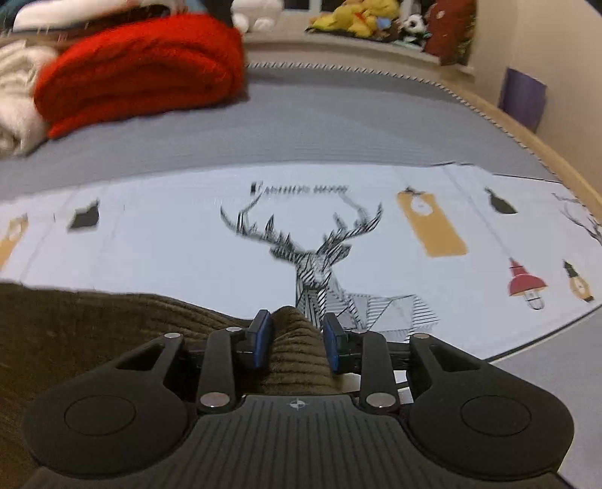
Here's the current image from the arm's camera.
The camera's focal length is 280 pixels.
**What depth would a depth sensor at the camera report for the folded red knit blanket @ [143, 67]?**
About 45.1 cm.

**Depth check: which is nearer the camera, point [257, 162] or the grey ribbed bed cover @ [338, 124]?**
Point [257, 162].

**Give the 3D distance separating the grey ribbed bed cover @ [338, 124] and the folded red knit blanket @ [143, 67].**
About 45.0 cm.

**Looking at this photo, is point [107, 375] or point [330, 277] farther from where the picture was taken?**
Point [330, 277].

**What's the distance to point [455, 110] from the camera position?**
About 71.8 cm.

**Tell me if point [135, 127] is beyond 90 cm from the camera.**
No.

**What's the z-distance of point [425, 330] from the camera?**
About 21.7 cm.

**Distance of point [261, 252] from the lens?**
About 27.1 cm.

